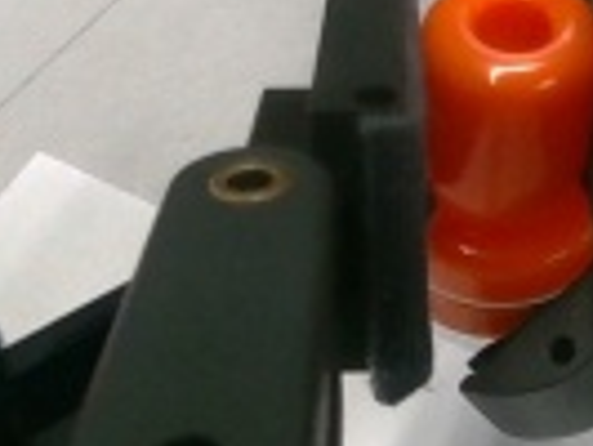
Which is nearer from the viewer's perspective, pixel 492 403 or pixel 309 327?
pixel 309 327

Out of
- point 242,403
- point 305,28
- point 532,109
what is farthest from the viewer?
point 305,28

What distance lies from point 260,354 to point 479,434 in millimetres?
116

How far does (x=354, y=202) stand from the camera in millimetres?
79

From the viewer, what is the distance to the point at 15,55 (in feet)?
0.704

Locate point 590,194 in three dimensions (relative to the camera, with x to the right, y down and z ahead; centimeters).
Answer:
(3.0, -0.3, 9.7)

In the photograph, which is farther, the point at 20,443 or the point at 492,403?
the point at 492,403

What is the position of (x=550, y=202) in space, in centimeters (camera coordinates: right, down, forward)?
(2.6, -0.2, 9.6)

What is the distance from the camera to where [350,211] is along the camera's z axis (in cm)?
8.0

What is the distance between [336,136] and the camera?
7.9 centimetres

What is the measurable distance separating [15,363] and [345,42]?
3.9 cm

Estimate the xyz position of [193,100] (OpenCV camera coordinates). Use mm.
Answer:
(-21, -27, 211)

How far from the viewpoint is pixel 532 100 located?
3.51 inches

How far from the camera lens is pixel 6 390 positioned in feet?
0.214

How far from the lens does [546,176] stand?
0.309 ft

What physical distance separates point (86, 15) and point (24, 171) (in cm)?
4.9

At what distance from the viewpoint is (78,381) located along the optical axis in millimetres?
77

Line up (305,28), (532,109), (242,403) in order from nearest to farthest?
(242,403) < (532,109) < (305,28)

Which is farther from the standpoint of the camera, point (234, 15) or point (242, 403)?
point (234, 15)

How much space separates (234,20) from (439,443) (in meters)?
0.112

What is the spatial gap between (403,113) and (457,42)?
18 millimetres

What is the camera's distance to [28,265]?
18.0cm

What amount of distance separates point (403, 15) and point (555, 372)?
0.040 metres
